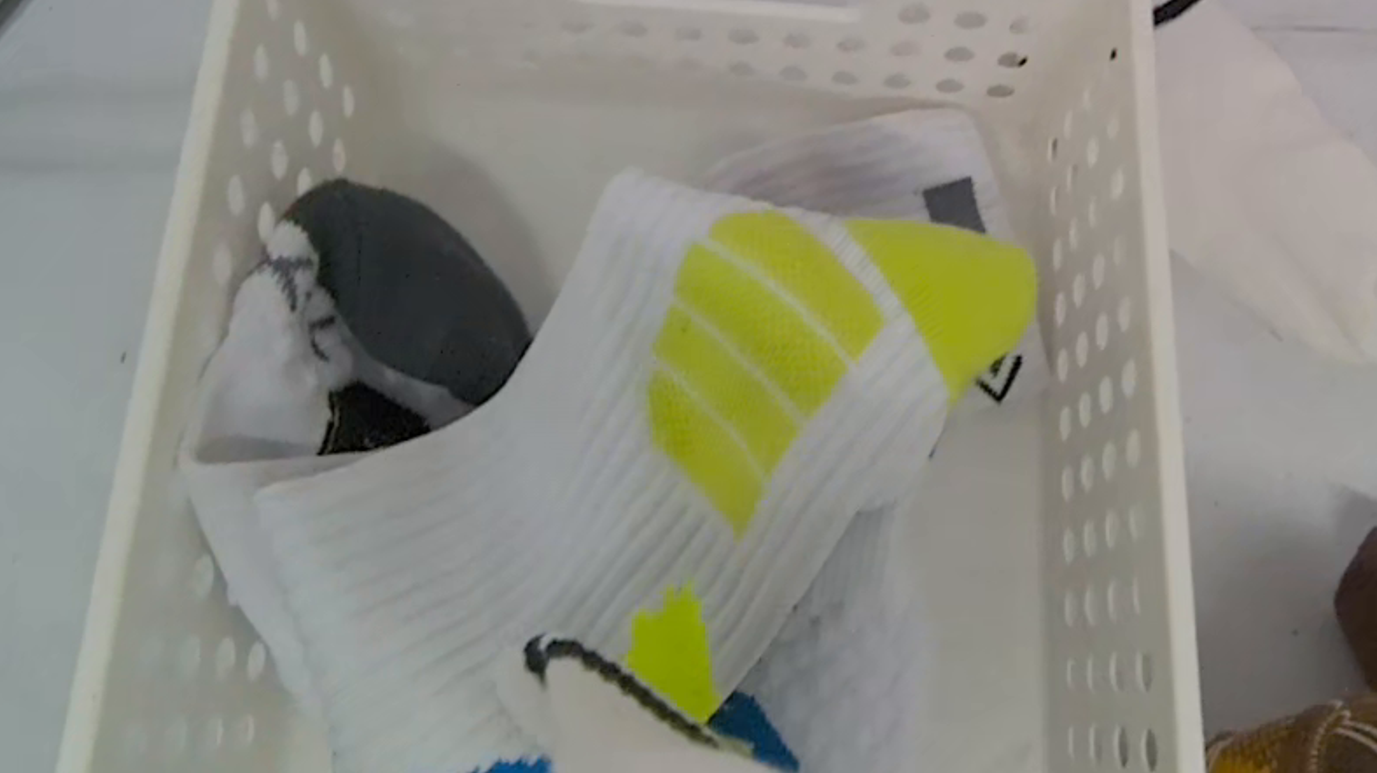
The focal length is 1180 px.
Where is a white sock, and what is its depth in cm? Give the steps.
Pixel: (739, 378)
Edge pixels: (335, 760), (847, 222)
Apparent span = √((847 - 335)² + (760 - 222)²) = 743 px
True span ≈ 14.2 cm
Depth = focal length × true span / apparent span = 1180 × 14.2 / 743 = 22.6 cm
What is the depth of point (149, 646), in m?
0.221
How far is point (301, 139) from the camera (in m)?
0.280
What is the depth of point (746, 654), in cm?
23.6
